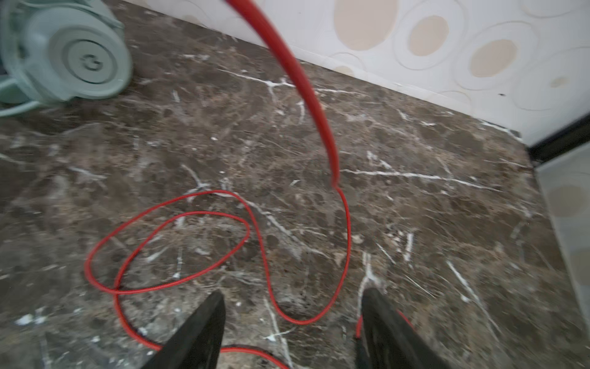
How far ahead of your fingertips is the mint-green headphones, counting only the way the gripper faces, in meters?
0.231
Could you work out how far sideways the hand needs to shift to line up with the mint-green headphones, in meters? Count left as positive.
+0.276
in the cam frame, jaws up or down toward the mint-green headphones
up
